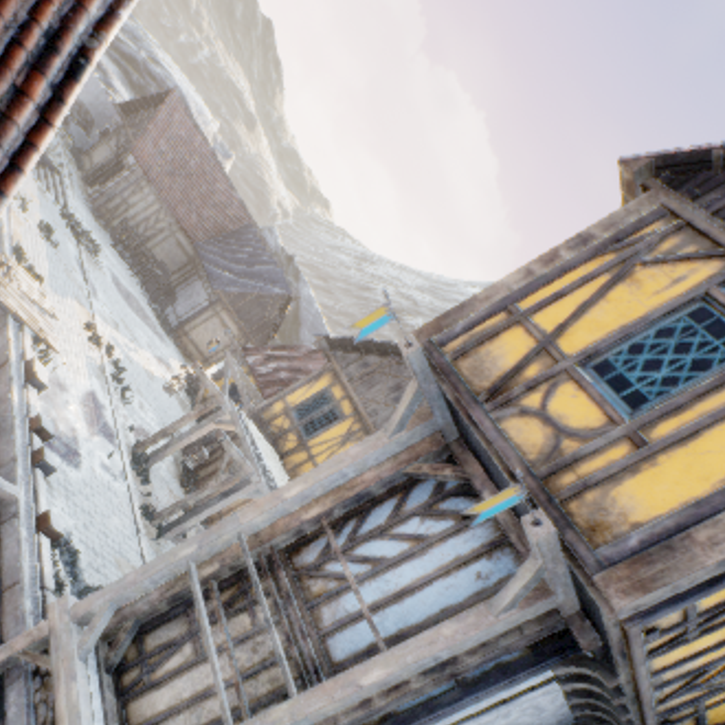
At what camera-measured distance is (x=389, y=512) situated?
9516mm

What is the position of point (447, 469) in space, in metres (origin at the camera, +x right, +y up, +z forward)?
(1.04, -1.43, 9.29)

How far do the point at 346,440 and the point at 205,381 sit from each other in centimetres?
501

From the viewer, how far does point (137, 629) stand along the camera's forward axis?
9.37 metres

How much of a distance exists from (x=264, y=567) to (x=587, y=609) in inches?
160

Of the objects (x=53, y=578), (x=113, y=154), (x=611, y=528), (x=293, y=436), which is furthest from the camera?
(x=113, y=154)

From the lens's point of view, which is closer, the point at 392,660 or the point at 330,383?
the point at 392,660

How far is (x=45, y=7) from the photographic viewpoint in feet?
15.3

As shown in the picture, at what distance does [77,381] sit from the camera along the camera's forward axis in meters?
17.7

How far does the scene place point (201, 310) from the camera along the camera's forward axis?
32970 mm

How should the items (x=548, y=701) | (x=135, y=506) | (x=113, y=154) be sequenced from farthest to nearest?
(x=113, y=154), (x=135, y=506), (x=548, y=701)

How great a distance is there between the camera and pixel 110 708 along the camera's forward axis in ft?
28.0

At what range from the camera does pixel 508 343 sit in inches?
324

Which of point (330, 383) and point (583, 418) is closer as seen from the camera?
point (583, 418)

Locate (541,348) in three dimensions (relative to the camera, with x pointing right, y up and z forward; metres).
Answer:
(1.81, 0.07, 7.98)

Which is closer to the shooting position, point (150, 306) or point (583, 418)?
point (583, 418)

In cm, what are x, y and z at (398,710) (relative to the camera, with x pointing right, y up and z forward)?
(42, -399, 770)

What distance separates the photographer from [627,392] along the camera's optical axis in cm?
731

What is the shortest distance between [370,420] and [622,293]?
13244mm

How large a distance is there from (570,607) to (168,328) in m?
27.5

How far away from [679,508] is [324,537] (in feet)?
15.4

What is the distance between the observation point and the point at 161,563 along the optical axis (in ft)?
29.5

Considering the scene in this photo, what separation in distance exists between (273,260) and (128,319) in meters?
10.6
